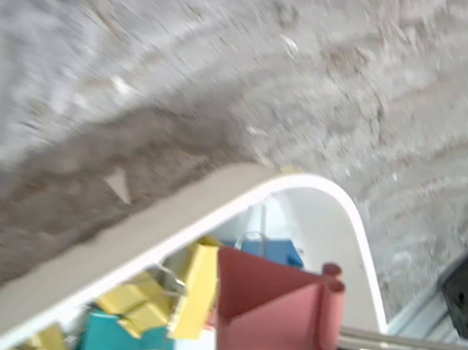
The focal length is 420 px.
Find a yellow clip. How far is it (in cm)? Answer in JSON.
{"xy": [138, 301], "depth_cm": 21.4}
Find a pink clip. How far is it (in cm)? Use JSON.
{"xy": [280, 309], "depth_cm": 8.4}
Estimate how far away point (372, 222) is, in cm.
31.6
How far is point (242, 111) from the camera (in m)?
0.25
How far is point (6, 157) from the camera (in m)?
0.20
